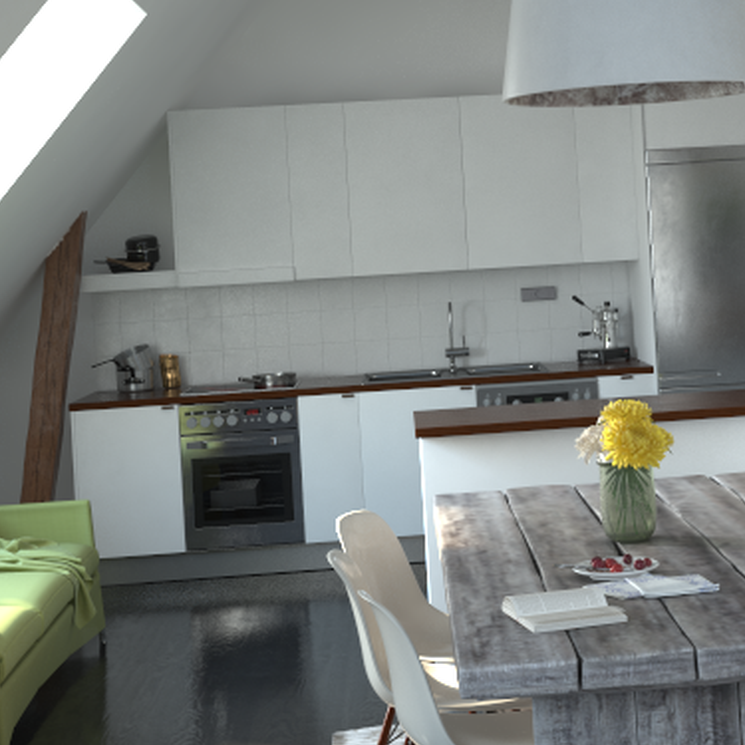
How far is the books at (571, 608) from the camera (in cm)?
374.4
